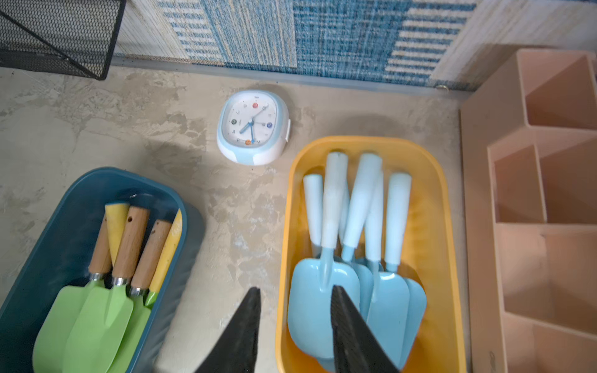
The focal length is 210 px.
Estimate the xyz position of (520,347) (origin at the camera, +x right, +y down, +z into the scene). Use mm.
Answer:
(244, 164, 227)

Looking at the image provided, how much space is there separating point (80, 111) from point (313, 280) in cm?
47.0

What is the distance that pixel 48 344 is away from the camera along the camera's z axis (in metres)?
0.24

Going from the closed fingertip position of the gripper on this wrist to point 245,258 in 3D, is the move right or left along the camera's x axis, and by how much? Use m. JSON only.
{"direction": "left", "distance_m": 0.067}

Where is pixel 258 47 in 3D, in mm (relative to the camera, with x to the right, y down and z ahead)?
(-60, -208, 340)

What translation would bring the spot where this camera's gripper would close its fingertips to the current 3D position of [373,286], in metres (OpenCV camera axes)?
(0.084, 0.052, 0.132)

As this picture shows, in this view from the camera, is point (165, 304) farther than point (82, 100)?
No

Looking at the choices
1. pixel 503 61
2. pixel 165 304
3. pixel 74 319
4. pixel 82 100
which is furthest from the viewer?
pixel 82 100

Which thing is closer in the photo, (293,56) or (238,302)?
(238,302)

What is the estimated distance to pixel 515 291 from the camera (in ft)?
0.72

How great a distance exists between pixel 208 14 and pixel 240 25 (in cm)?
4.6

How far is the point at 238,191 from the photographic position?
30.4 centimetres

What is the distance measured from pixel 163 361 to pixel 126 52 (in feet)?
1.59

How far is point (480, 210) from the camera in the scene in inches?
9.54

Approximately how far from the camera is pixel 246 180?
1.008ft

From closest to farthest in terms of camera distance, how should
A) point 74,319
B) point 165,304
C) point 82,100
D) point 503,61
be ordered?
point 165,304, point 74,319, point 503,61, point 82,100

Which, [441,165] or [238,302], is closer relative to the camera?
[238,302]

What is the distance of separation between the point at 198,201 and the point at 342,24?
305 millimetres

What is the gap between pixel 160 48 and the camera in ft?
1.23

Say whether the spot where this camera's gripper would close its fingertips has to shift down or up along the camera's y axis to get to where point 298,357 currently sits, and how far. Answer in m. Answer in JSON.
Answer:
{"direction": "down", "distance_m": 0.116}

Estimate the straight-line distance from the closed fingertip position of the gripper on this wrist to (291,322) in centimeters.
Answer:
14.8

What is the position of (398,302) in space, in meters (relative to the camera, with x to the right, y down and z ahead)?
(0.114, 0.121, 0.232)

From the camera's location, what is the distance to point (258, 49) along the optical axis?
0.34 metres

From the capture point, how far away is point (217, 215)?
0.30 meters

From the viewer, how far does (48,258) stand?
0.25 meters

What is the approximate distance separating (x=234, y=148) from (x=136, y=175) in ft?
0.39

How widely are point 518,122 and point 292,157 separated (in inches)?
9.73
